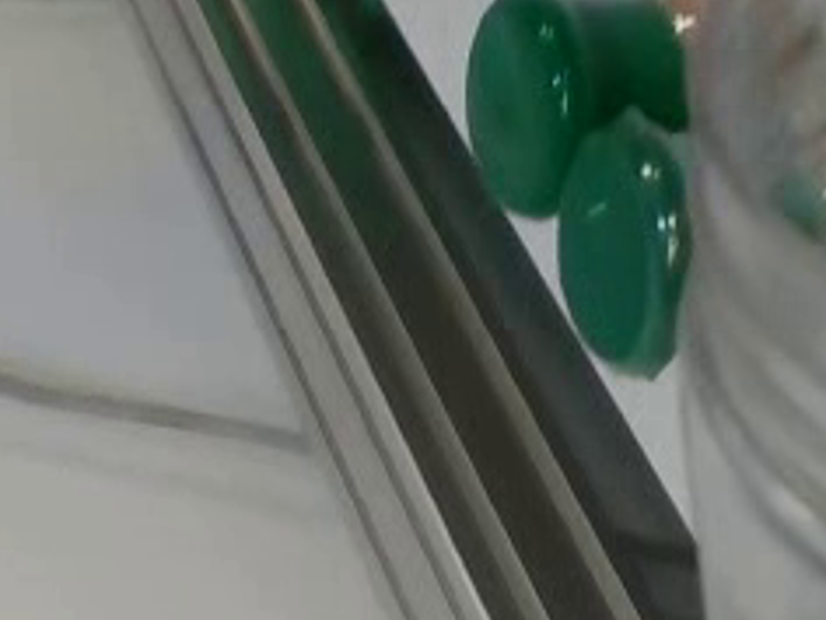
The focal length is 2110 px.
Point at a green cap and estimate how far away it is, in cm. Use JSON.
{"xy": [621, 229], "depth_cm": 30.9}
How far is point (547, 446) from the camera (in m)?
0.70
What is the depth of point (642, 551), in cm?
70.0
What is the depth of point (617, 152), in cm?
31.1
